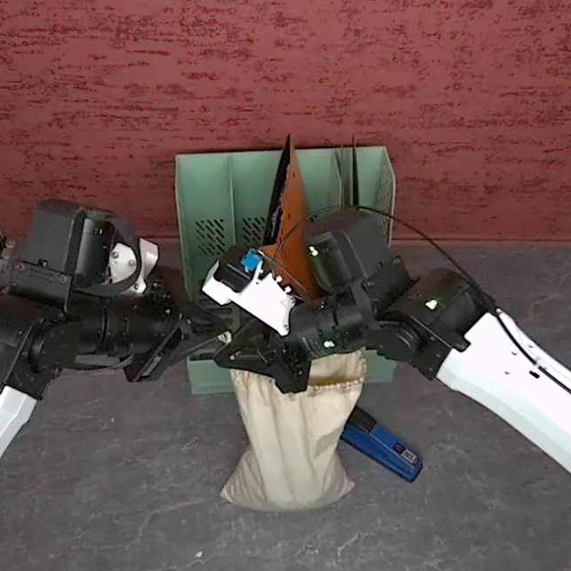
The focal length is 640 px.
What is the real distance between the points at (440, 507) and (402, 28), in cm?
69.6
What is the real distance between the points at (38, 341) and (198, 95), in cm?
67.9
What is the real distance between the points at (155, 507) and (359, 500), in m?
0.291
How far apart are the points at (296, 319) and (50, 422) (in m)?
0.546
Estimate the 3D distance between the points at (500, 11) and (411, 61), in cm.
13.8
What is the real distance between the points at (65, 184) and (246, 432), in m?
0.662
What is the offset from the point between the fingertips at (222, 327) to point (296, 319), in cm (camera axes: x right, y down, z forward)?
7.5, -0.9, -4.5
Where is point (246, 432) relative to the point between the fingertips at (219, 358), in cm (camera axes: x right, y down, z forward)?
2.7, 9.1, 5.2
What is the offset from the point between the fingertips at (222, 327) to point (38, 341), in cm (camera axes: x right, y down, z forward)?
-11.1, 0.1, -22.3
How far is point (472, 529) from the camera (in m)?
0.888
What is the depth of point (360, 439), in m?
0.943
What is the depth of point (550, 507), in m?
0.914
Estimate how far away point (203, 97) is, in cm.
101.9
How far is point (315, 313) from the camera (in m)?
0.611
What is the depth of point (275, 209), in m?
0.854
